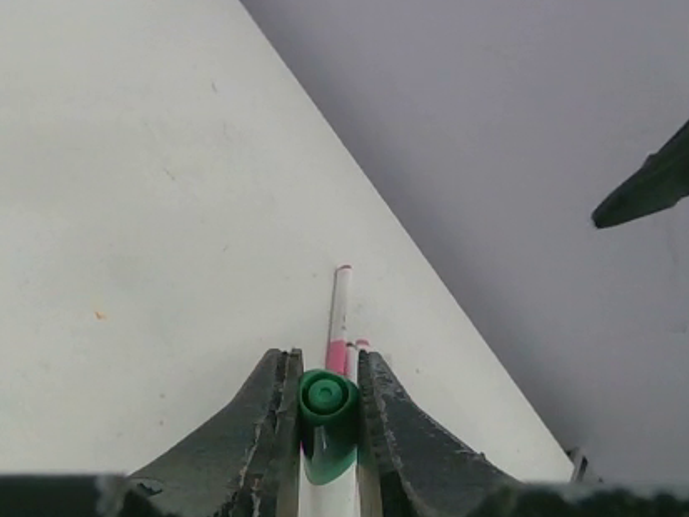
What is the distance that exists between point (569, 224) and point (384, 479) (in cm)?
64.7

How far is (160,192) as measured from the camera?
455 mm

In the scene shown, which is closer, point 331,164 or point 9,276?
point 9,276

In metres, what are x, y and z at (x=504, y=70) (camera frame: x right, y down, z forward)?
(0.163, -0.191, 0.680)

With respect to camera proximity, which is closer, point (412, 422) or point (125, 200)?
point (412, 422)

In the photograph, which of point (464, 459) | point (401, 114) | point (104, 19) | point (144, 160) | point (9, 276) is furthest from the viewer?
point (401, 114)

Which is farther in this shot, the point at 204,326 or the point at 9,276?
the point at 204,326

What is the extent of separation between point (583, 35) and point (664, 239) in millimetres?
212

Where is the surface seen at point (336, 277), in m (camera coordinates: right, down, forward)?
(-0.007, 0.017, 0.555)

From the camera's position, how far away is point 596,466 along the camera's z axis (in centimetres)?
71.7

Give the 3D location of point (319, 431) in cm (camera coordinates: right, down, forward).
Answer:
(-0.5, 3.3, 12.5)

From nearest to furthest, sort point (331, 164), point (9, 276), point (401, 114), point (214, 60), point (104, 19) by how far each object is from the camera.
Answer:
point (9, 276)
point (104, 19)
point (214, 60)
point (331, 164)
point (401, 114)

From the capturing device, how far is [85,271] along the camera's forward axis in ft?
1.206

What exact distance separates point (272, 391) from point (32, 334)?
252 millimetres

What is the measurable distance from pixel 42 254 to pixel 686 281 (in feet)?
1.890

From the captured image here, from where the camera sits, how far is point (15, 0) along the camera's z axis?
1.523 feet

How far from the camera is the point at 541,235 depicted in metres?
0.694

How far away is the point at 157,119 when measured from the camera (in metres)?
0.503

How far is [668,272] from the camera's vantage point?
0.647m

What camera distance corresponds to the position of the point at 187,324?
1.312 ft

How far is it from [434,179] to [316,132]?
143 mm

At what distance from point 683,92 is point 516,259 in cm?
22.2

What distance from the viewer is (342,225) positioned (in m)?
0.619
